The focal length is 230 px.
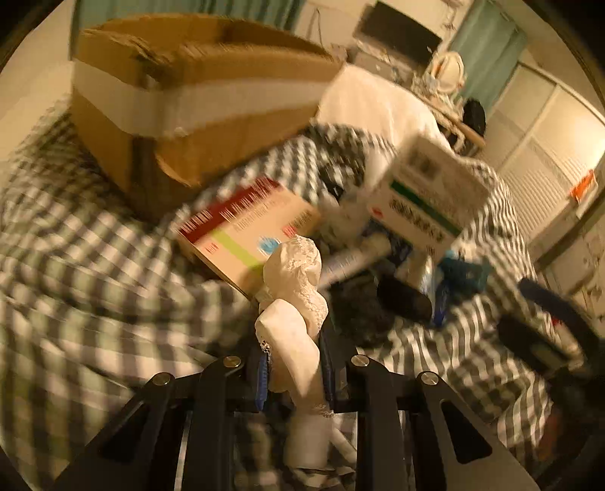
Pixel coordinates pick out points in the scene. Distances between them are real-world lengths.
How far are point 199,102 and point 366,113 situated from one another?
42.6 centimetres

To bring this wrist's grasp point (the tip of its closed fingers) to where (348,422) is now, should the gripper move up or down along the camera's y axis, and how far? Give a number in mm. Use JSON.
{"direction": "down", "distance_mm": 69}

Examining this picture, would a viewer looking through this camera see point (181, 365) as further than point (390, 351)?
No

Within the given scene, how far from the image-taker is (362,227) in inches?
7.93

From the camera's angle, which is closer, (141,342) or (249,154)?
(141,342)

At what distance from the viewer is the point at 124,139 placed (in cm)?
9.7

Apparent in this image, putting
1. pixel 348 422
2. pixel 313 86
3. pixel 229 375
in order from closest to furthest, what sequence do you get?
pixel 229 375 → pixel 348 422 → pixel 313 86

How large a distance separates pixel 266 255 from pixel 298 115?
0.181m

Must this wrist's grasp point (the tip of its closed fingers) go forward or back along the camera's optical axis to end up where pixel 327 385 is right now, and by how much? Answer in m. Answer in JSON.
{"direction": "back", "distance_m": 0.056}

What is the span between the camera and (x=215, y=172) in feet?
0.591

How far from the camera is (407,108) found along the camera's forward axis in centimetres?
48.1

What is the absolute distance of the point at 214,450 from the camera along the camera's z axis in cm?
4.1

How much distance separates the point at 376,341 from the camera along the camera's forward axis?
169 millimetres

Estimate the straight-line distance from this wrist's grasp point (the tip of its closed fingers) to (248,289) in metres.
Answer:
0.035

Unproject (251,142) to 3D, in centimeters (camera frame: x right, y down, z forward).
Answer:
(-3.9, -10.7, 19.3)

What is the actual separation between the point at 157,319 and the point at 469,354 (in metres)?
0.266

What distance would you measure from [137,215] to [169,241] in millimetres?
37

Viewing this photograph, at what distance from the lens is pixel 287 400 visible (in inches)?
4.84

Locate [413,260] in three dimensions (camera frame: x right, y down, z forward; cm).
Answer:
(11.1, 0.2, 19.7)

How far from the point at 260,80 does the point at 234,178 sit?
0.370 feet

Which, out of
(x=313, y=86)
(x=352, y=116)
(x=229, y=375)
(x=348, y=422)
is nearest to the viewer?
(x=229, y=375)

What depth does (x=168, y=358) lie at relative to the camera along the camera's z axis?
0.096 metres

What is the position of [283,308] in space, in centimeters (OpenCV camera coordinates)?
(-0.4, 2.2, 9.9)

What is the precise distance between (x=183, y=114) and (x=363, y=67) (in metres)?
2.006

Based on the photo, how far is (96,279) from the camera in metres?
0.082

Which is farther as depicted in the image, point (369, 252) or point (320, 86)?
point (320, 86)

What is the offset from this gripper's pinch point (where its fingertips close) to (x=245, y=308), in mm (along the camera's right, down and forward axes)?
(-29, -5, 6)
